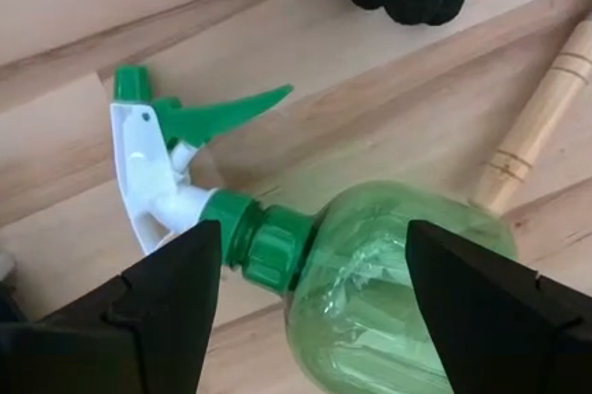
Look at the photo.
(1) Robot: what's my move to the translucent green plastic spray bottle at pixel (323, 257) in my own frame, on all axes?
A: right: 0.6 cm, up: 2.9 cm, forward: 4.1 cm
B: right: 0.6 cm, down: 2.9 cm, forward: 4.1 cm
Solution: B: right: 0.6 cm, down: 2.9 cm, forward: 4.1 cm
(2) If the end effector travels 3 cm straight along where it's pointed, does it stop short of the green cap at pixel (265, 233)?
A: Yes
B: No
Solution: A: Yes
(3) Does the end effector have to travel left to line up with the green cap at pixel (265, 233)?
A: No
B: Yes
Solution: B: Yes
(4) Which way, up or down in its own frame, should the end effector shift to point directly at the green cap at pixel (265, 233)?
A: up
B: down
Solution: B: down
